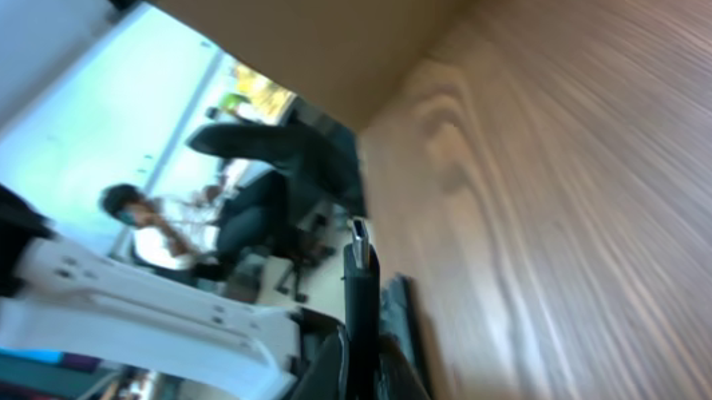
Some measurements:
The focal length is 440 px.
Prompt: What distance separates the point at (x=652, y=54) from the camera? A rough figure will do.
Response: 37 centimeters.

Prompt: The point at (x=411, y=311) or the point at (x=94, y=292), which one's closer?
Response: The point at (x=94, y=292).

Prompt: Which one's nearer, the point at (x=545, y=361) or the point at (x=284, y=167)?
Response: The point at (x=545, y=361).

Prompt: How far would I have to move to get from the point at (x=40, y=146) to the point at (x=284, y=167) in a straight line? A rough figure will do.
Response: 183 centimeters.

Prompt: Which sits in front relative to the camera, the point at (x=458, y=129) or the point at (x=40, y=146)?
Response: The point at (x=458, y=129).

